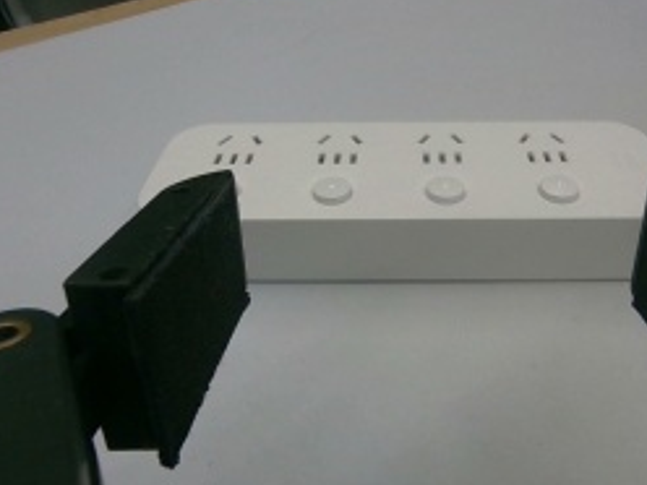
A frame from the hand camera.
The spot at (x=635, y=204) is at a depth of 191 millimeters.
Out of the power strip at (x=408, y=199) and the spot at (x=470, y=415), closest to the camera is the spot at (x=470, y=415).
The depth at the spot at (x=267, y=61) is 388 millimeters.
